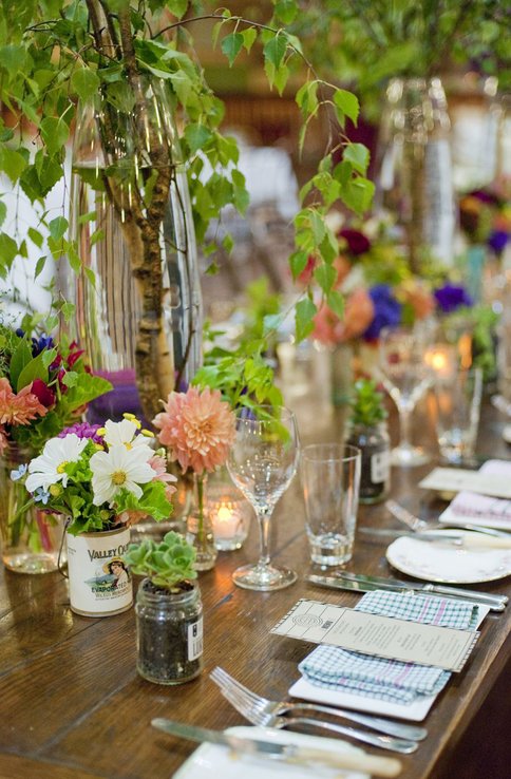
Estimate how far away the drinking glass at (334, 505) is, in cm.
140.1
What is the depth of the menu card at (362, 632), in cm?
112.6
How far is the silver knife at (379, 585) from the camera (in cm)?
129.4
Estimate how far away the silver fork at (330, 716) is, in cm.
97.6
